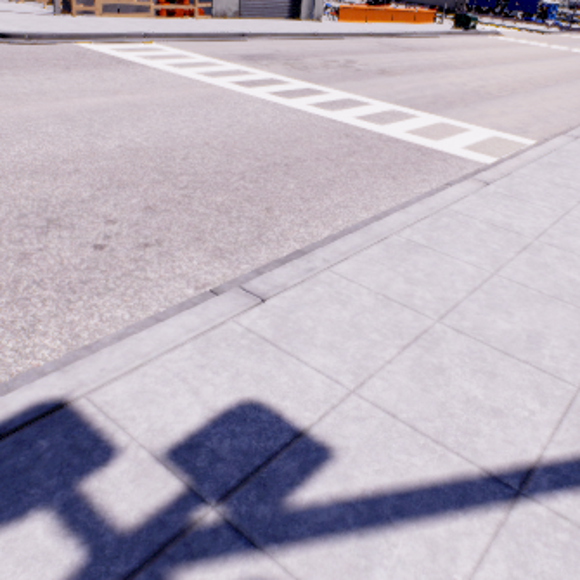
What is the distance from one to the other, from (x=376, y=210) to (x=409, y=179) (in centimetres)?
169

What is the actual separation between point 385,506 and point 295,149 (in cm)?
774

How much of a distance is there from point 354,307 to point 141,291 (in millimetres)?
2063

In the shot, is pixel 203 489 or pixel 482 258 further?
pixel 482 258

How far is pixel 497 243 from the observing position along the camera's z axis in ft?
21.1

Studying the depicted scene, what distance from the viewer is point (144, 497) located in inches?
126

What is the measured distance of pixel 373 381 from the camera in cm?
413

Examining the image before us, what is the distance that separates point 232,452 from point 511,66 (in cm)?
2634

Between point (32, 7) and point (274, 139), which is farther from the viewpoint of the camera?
point (32, 7)

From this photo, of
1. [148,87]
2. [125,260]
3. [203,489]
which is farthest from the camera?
[148,87]

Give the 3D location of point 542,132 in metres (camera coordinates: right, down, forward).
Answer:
(6.30, -3.94, 13.05)

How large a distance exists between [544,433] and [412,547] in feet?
4.56

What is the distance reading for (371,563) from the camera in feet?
9.60

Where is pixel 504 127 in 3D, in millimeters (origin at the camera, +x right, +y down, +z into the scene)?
(5375, -4090, 13166)

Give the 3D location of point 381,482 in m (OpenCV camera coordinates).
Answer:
(0.56, 1.12, 3.36)

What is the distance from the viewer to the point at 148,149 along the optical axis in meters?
9.22

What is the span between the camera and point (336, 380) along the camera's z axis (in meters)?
4.13

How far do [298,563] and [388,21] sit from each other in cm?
4179

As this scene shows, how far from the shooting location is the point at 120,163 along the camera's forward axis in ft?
28.0

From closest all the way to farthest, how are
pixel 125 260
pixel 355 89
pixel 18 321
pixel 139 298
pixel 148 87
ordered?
pixel 18 321
pixel 139 298
pixel 125 260
pixel 148 87
pixel 355 89

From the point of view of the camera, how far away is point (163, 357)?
4224mm

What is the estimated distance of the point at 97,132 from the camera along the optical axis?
9816mm

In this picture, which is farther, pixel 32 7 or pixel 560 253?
pixel 32 7
